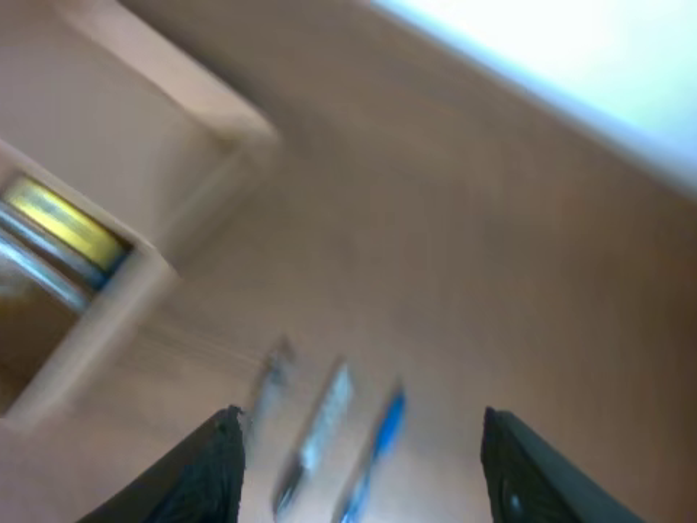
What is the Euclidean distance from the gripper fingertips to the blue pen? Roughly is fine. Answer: 37 cm
